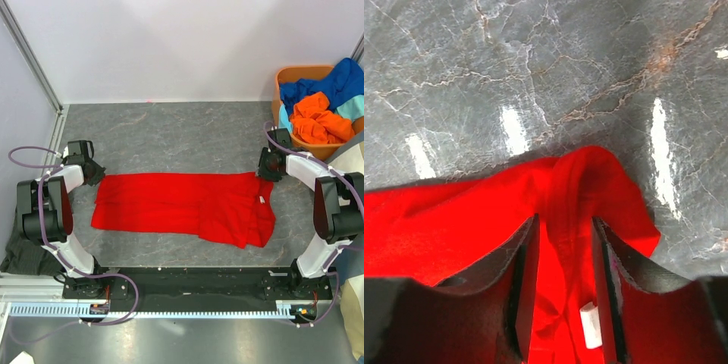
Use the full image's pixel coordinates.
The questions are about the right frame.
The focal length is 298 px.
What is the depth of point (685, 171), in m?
0.151
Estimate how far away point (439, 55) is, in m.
0.148
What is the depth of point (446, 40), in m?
0.145
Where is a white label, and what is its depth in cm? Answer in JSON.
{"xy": [588, 325], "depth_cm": 18.2}
